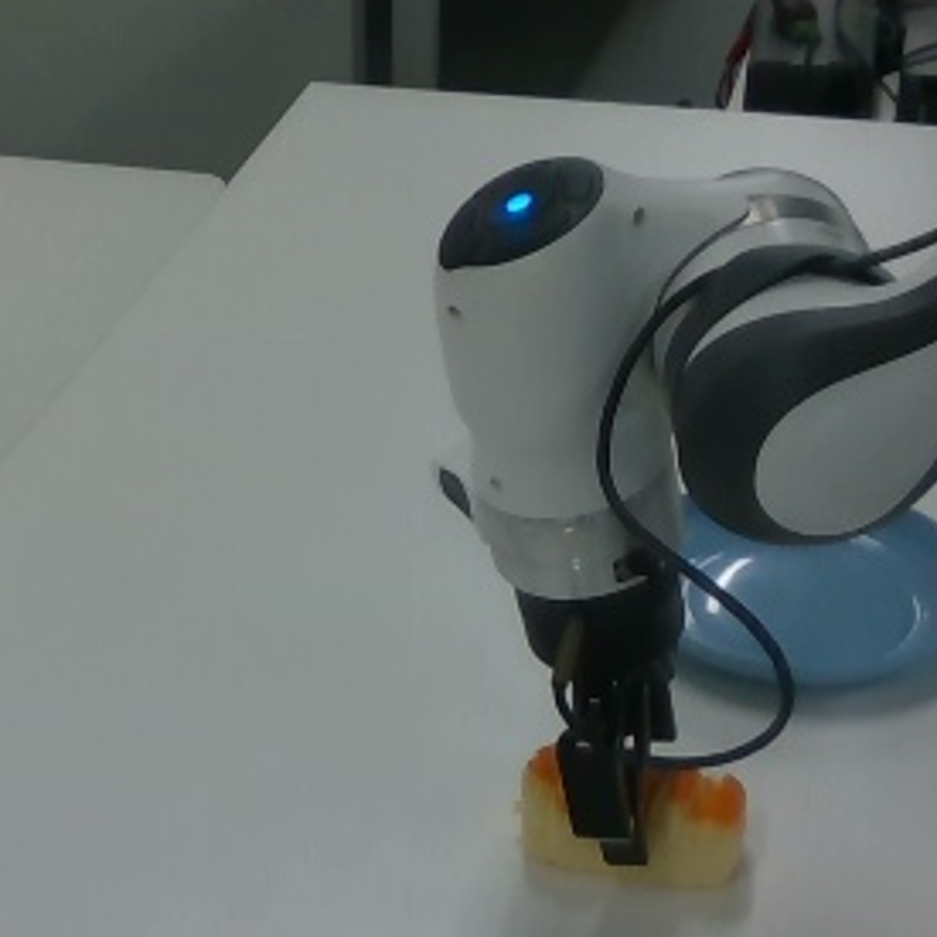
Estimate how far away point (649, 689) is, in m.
0.972
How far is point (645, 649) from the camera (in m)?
0.938
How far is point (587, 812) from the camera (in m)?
0.988
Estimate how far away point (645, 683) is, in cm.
97.1
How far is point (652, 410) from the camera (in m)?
0.872
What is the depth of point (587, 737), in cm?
94.6
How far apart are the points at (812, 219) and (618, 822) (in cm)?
28.9
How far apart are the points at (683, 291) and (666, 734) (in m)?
0.310
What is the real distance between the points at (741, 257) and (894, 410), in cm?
9.6
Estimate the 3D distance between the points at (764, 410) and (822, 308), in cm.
4.6
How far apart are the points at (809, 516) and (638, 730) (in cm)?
21.8
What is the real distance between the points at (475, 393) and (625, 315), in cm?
6.8
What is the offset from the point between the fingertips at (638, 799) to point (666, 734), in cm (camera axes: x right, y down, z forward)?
1.9, -3.2, 2.0
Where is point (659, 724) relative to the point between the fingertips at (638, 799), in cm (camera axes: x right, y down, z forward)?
1.4, -3.7, 1.7
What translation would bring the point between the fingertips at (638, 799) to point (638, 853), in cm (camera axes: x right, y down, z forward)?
-0.9, 2.3, -4.0
